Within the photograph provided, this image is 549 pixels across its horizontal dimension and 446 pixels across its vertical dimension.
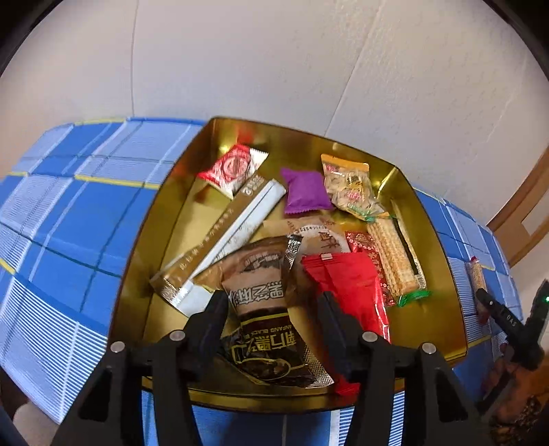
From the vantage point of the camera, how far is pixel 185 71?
253mm

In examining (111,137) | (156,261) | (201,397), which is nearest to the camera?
(201,397)

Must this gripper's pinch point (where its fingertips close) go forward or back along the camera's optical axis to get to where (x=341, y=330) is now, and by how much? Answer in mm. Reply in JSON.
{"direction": "back", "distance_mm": 51}

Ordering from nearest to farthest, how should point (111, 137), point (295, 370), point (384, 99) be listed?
point (295, 370)
point (111, 137)
point (384, 99)

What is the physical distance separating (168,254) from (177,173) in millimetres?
71

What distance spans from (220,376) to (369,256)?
0.16 metres

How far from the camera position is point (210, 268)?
0.15 metres

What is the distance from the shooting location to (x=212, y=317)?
89 millimetres

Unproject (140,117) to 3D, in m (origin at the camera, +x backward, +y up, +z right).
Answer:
(-0.288, 0.224, -0.247)

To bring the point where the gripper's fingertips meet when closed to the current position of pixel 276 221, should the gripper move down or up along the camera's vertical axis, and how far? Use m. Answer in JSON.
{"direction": "up", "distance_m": 0.050}

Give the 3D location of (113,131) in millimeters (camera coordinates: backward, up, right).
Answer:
(-253, 185, -277)

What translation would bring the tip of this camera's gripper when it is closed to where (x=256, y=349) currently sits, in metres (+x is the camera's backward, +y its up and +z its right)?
(0.021, -0.030, -0.009)

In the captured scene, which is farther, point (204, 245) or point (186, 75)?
point (186, 75)

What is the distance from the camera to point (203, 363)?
0.220 ft

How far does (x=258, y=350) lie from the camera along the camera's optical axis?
0.359 feet

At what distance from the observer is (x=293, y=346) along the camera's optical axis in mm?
114

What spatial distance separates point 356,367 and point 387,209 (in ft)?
0.89

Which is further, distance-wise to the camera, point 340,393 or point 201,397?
point 340,393

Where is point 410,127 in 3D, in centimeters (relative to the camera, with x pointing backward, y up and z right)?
(-31.2, 22.2, 27.8)

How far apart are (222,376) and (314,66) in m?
0.41

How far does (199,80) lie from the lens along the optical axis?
0.891 ft

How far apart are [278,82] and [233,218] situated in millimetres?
264

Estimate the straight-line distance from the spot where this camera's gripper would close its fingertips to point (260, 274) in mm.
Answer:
14

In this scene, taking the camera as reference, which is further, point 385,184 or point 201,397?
point 385,184

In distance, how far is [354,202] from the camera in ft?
0.75

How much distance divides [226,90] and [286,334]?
36.8 centimetres

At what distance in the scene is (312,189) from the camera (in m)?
0.22
